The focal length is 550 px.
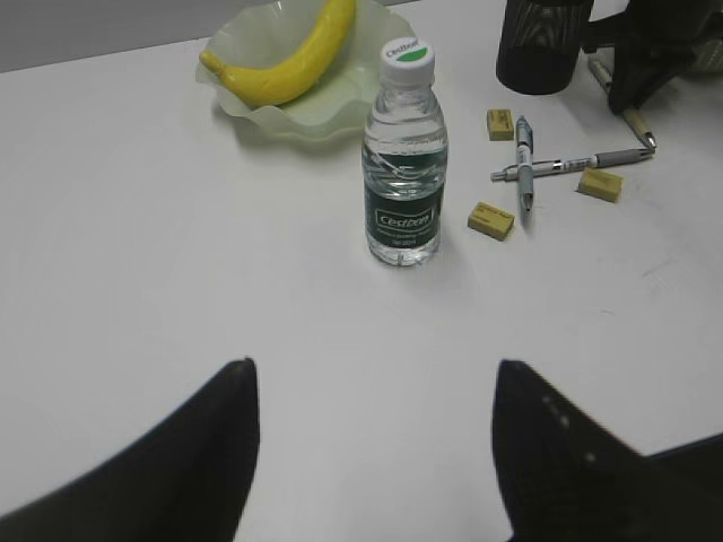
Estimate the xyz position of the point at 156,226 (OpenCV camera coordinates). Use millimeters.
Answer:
(-174, -21, 474)

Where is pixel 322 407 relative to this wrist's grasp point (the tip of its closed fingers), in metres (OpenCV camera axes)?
(-0.029, 0.068, 0.246)

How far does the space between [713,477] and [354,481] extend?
0.212 metres

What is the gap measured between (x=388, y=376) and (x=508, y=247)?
148 mm

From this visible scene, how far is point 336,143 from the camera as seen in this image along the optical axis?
20.89 inches

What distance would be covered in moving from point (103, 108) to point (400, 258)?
14.62 inches

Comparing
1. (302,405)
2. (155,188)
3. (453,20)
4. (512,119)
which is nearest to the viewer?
(302,405)

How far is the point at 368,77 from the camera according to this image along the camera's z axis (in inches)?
23.30

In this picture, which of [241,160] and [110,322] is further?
[241,160]

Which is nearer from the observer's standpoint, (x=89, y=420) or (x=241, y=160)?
(x=89, y=420)

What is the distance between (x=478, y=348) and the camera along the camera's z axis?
388 millimetres

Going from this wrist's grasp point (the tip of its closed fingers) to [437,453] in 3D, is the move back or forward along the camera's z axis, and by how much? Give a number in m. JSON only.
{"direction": "forward", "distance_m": 0.224}

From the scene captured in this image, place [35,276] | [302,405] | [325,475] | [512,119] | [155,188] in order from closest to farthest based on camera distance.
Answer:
[325,475], [302,405], [35,276], [155,188], [512,119]

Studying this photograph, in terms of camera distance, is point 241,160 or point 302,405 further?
point 241,160

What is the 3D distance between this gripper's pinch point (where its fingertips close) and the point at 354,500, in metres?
0.238

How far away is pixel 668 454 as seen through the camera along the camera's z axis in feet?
1.111

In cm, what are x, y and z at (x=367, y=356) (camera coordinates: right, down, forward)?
(0.4, 7.4, 38.8)

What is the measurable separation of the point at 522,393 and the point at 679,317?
0.356 metres

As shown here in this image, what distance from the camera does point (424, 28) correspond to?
2.141ft

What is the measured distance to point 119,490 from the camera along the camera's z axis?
7.1cm

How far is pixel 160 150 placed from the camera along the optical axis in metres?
0.535

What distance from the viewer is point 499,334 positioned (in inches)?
15.52

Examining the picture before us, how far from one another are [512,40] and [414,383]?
1.173 ft

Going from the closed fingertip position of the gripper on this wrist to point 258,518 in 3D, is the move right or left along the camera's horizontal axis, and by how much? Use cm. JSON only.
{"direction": "left", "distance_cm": 6.3}

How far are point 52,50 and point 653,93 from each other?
0.634 metres

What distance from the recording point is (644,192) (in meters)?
0.474

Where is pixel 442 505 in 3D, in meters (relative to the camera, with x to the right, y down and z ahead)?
(0.047, 0.148, 0.325)
